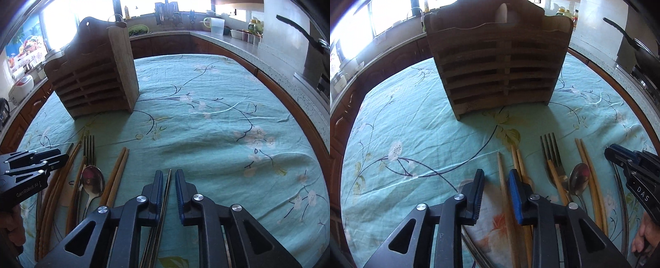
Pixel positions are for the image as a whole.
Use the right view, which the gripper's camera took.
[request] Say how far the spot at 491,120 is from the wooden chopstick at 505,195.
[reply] 85 mm.
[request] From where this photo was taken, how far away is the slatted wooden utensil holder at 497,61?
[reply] 91 mm.
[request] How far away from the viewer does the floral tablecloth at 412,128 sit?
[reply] 146 mm.
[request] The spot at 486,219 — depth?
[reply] 94 mm.
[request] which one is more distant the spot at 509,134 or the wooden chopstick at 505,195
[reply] The spot at 509,134.
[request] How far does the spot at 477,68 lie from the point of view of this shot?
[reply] 95 mm.
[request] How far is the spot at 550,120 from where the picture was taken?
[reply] 151 mm.
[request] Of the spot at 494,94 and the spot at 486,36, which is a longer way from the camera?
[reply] The spot at 494,94.
